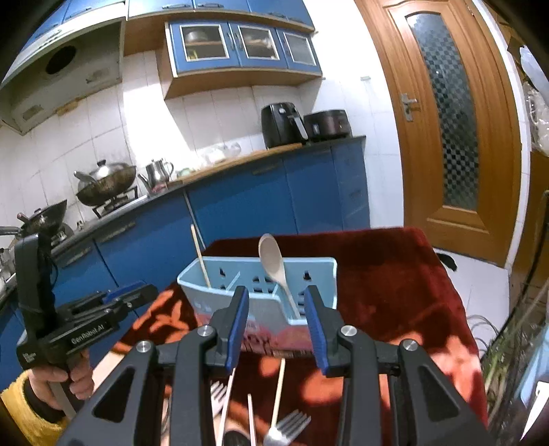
lens-to-pale spoon at 273,263 distance - 9.3 inches
measured depth of the light blue utensil holder at 260,295 - 7.7 inches
the wooden chopstick at 198,253 camera distance - 11.2 inches
the kettle at 158,171 depth estimate - 37.0 inches
pixel 355,263 camera distance - 14.5 inches
depth at pixel 250,274 - 10.7 inches
foreground pick, pixel 333,135 vs pixel 119,238 - pixel 119,238
